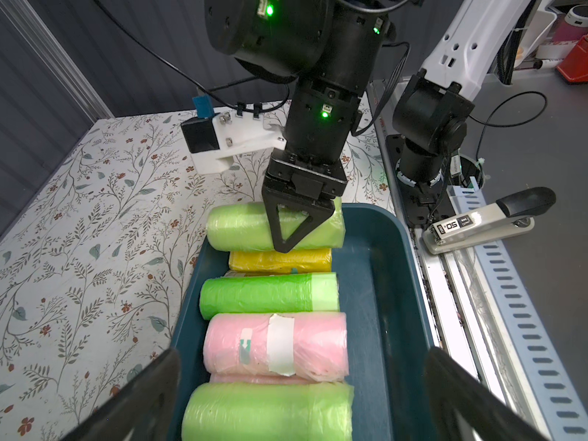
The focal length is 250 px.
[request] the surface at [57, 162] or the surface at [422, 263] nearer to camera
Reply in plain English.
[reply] In the depth comparison of the surface at [57, 162] and the surface at [422, 263], the closer one is the surface at [422, 263].
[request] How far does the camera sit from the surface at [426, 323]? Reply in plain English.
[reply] From the look of it, the surface at [426, 323] is 22.6 centimeters from the camera.
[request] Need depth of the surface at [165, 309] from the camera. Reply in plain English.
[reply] The distance from the camera to the surface at [165, 309] is 34.7 centimeters.
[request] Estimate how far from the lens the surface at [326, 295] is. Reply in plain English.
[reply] Measured from the camera, the surface at [326, 295] is 24.6 centimeters away.
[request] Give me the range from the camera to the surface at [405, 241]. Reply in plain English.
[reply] The scene depth at the surface at [405, 241] is 27.7 centimeters.
